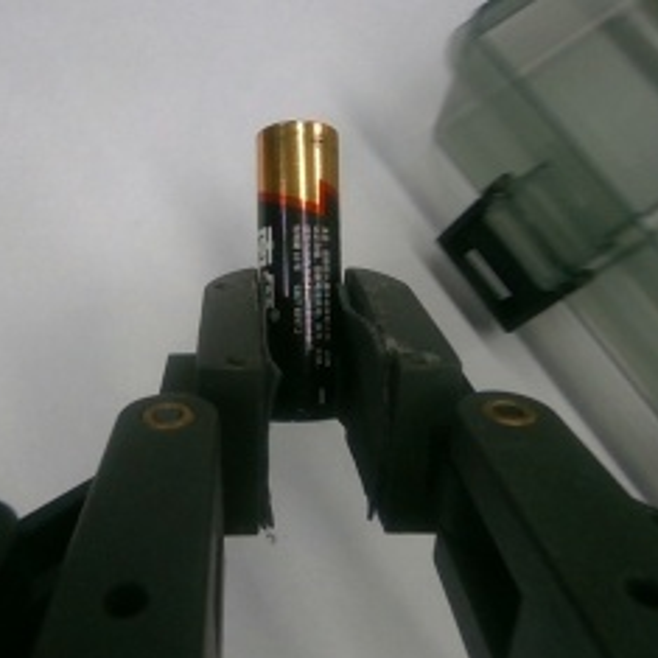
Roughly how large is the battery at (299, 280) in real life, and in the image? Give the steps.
Physical size ≈ 5.1 cm
Endpoints: (299, 121), (299, 418)
Size in pixels = 418 − 121 = 297 px
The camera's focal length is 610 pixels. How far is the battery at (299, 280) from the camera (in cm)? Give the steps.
Depth = focal length × physical size / size in pixels = 610 × 5.1 / 297 = 10.5 cm
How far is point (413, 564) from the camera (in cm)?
13.2
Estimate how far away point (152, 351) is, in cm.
14.5
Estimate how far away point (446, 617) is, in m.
0.129
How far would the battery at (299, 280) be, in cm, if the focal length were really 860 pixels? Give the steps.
Depth = focal length × physical size / size in pixels = 860 × 5.1 / 297 = 14.8 cm
